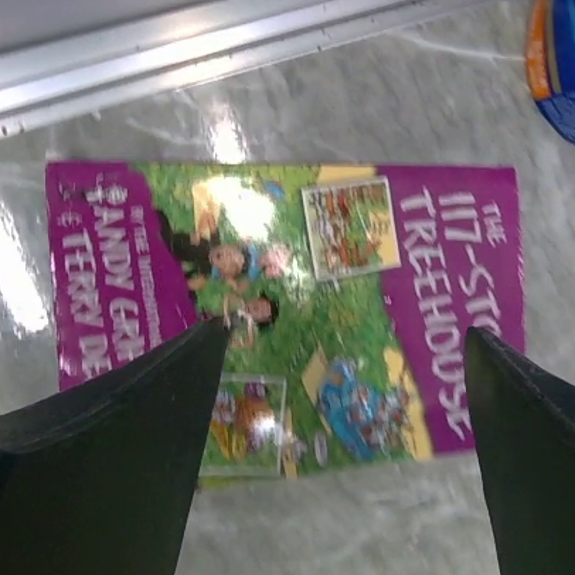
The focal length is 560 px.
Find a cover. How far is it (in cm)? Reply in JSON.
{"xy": [347, 275], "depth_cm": 23.5}
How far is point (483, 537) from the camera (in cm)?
30.7
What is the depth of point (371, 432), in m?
0.234
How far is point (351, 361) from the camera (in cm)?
23.5
